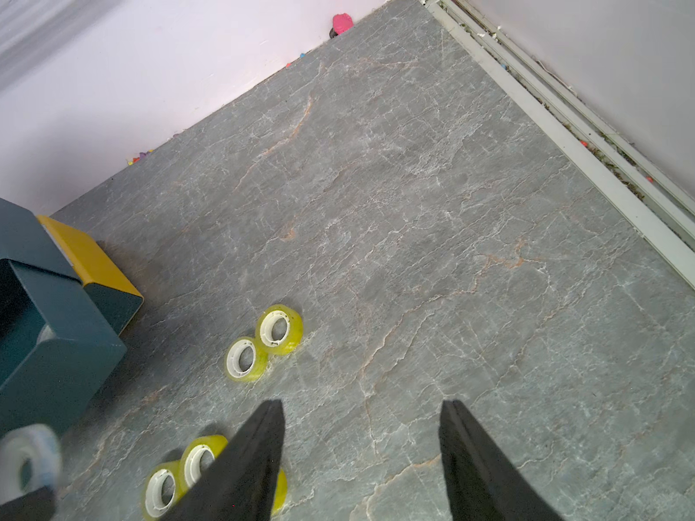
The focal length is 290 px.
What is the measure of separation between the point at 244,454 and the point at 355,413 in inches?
8.86

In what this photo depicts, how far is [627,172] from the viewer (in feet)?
0.920

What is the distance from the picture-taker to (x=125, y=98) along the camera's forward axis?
478mm

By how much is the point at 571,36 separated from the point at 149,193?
615 millimetres

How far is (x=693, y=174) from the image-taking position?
250mm

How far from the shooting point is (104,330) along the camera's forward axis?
28.9cm

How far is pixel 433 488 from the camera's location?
237 millimetres

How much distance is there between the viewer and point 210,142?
1.603 feet

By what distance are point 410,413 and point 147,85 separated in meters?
0.580

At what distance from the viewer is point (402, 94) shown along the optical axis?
1.303 ft

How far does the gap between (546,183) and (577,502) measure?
0.837ft

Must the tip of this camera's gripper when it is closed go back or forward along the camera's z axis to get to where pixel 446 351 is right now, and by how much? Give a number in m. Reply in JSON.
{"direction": "forward", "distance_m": 0.173}

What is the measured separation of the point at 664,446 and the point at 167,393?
457 mm

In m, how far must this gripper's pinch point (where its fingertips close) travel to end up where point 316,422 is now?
0.213

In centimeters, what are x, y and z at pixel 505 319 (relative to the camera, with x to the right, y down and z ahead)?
(14.4, 5.0, 26.2)

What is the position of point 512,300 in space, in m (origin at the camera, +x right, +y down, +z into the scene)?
(0.153, 0.034, 0.266)

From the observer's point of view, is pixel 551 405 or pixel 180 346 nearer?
pixel 551 405

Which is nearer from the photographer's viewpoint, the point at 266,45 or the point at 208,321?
the point at 208,321

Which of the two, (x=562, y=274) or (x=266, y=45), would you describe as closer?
(x=562, y=274)

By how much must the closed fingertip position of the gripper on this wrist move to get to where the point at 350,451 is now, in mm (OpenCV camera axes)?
(-1, 111, 169)

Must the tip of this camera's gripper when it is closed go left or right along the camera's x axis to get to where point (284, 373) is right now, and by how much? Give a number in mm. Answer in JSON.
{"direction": "left", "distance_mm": 69}

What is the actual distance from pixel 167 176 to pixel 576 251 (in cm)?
57.1

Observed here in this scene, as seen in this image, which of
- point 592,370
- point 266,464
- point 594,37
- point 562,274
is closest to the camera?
point 266,464

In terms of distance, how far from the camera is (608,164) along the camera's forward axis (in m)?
0.294

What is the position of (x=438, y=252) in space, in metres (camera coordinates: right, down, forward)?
(0.096, -0.008, 0.304)

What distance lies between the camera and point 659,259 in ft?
0.791

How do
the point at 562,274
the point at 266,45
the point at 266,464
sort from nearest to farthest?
the point at 266,464 < the point at 562,274 < the point at 266,45
